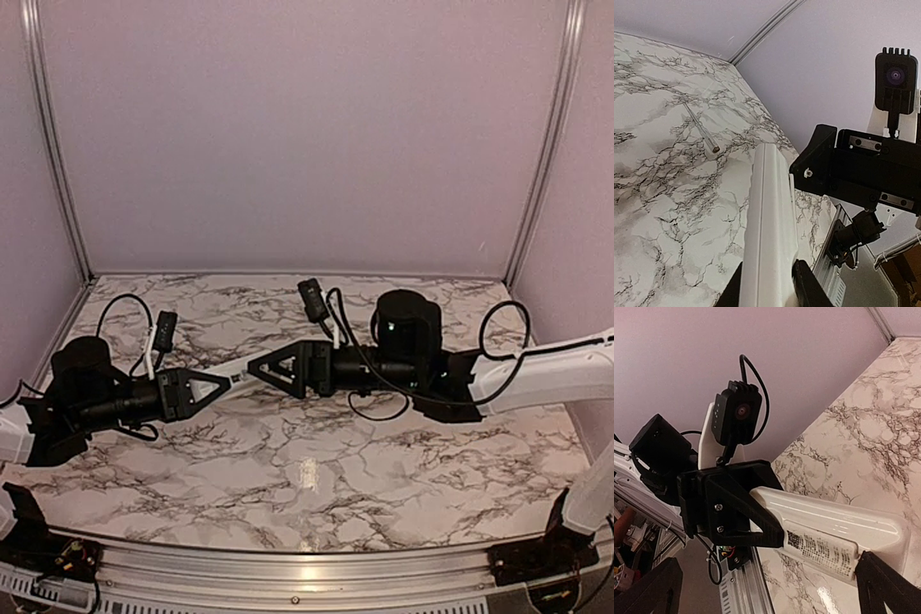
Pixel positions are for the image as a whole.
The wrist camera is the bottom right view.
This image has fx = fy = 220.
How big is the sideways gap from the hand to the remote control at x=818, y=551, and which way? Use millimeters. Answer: Right by 29 mm
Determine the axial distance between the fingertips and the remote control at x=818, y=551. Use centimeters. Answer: 2.1 cm
